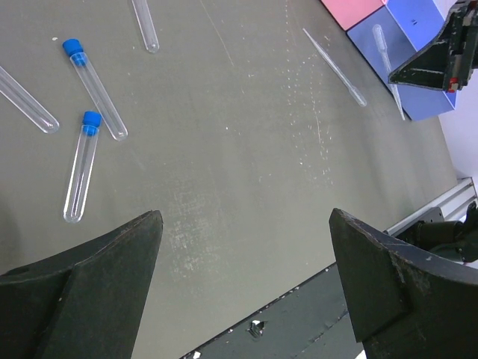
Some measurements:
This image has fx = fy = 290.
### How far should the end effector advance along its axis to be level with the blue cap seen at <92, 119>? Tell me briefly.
Still 0.104 m.

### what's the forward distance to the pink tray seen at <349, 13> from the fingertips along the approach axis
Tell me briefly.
0.405 m from the fingertips.

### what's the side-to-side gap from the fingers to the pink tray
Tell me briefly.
Roughly 0.159 m to the right.

